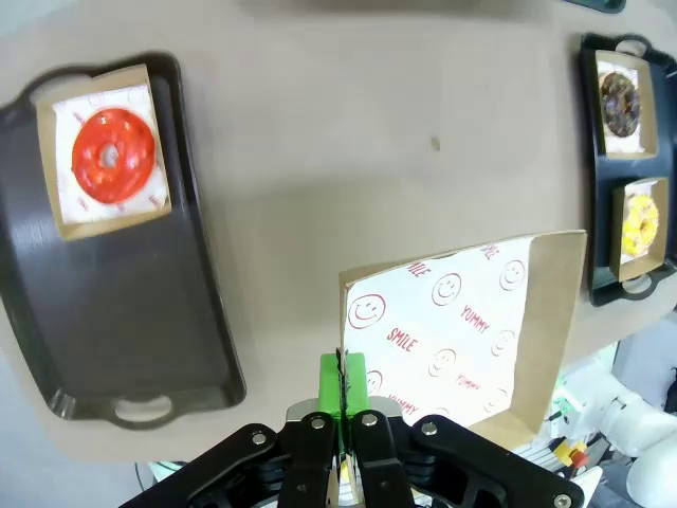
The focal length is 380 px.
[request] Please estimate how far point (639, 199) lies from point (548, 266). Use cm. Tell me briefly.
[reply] Between point (639, 199) and point (548, 266), the distance is 42.4 cm.
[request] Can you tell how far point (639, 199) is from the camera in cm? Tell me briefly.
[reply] Looking through the camera, point (639, 199) is about 42.6 cm away.
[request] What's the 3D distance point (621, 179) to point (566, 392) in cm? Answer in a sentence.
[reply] The direct distance between point (621, 179) and point (566, 392) works out to 49.7 cm.
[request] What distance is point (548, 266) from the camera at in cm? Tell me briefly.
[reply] The distance from the camera to point (548, 266) is 17.2 cm.
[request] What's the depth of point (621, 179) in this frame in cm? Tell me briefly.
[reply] Point (621, 179) sits 45.0 cm from the camera.
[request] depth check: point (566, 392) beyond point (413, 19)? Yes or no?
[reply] Yes
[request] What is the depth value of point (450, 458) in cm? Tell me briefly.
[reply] By my estimate, point (450, 458) is 9.2 cm from the camera.
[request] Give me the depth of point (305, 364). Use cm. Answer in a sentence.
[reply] Seen from the camera, point (305, 364) lies at a depth of 44.2 cm.
